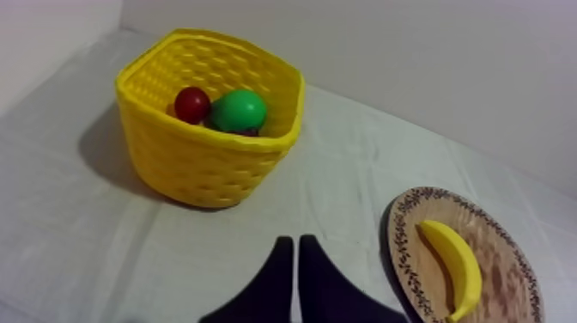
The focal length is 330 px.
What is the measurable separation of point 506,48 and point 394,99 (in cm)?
29.5

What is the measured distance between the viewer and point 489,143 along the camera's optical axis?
0.731 m

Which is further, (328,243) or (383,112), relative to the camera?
(383,112)

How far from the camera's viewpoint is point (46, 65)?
1.291ft

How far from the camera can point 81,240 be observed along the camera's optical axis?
26.5 centimetres

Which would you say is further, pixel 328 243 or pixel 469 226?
pixel 469 226

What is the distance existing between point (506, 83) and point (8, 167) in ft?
3.026

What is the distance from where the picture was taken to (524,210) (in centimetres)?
59.1

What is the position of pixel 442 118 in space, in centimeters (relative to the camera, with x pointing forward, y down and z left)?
(70.1, -10.6, -35.5)

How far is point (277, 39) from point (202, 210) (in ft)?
1.344

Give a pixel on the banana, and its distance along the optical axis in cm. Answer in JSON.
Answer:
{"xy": [453, 263], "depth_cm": 38.3}

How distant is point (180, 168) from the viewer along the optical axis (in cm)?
29.6

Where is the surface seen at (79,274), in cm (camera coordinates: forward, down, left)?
(24.0, 9.8, 18.5)

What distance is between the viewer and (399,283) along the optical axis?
0.339 m

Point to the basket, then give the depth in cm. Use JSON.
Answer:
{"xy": [207, 155], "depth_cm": 28.1}

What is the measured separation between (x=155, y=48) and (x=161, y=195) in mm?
171

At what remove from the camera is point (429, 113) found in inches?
27.42

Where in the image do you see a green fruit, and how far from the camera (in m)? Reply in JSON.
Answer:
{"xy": [239, 110], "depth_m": 0.406}

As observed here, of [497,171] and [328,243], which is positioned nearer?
[328,243]

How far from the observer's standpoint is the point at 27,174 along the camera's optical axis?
28.8cm
